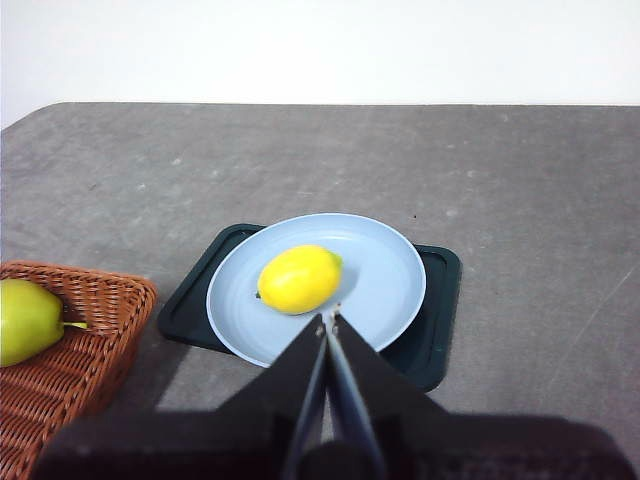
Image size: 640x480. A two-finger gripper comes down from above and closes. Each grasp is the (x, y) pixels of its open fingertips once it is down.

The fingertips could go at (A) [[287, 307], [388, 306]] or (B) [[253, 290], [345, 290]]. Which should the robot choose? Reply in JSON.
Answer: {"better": "B", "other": "finger_hits_object"}

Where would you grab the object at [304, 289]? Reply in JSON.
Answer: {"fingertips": [[254, 287], [350, 284]]}

